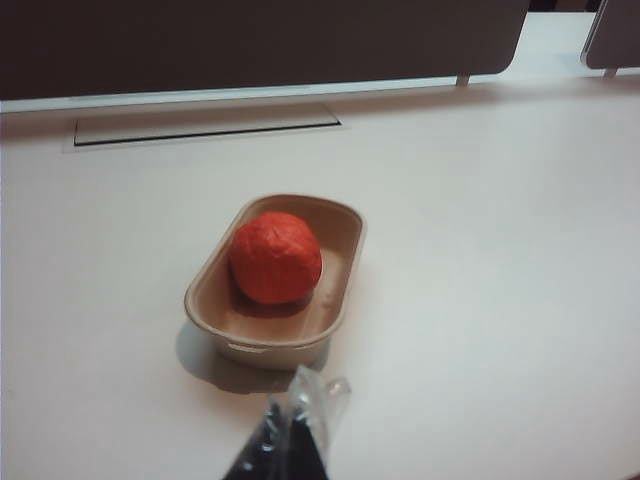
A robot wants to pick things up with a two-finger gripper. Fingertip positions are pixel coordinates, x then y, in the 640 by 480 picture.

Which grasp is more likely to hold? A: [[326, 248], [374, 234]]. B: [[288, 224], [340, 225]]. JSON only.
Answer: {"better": "A", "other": "too_narrow"}

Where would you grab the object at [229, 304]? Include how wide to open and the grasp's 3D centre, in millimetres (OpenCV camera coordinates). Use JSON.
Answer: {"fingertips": [[329, 278], [379, 291]], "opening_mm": 43, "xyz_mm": [22, 37, 382]}

